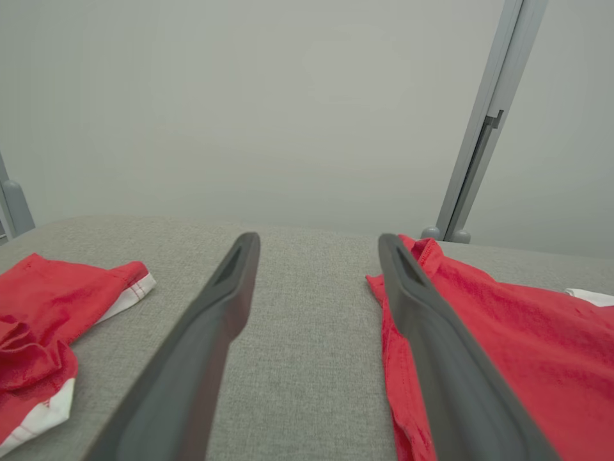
- estimated depth of point 349,333 (centimetres): 23.9
- measured distance point 488,319 to point 314,117 (centimetres): 46.8
- how much farther point 327,32 is than point 359,278 (centimetres): 21.2
- camera proximity point 314,117 vs point 267,253: point 267,253
- measured distance point 327,32 to point 349,333 (centimetres): 50.0
- excess range of point 488,319 relative to point 187,343 (centimetres): 17.4
